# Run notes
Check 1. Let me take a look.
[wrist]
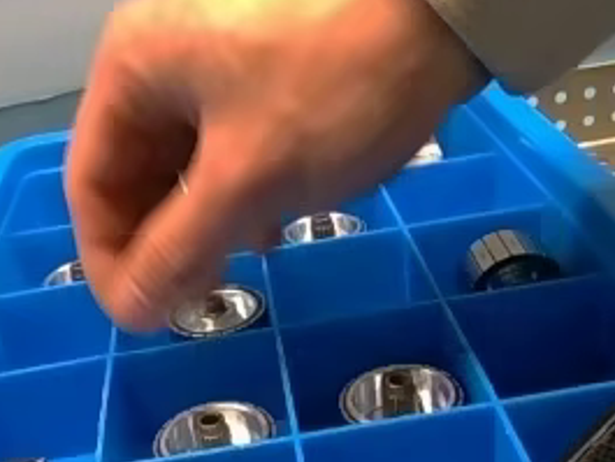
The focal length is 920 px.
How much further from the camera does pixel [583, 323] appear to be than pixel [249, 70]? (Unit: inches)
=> 2.9
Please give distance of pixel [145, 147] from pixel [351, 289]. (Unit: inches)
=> 4.7
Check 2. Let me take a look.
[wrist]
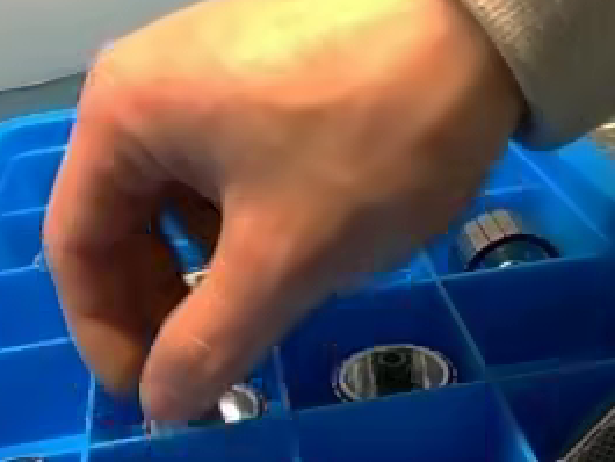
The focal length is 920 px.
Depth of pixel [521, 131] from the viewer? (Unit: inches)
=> 7.8
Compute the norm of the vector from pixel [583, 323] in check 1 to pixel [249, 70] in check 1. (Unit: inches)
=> 5.3
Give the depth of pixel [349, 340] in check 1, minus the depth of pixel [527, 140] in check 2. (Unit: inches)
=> 2.8
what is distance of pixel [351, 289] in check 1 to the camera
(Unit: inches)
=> 12.7
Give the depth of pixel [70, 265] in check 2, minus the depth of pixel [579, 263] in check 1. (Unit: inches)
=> -3.2
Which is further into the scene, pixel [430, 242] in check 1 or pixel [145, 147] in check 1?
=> pixel [430, 242] in check 1
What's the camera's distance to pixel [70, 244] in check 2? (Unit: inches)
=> 8.2
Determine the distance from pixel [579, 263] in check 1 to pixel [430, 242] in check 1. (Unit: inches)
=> 2.1
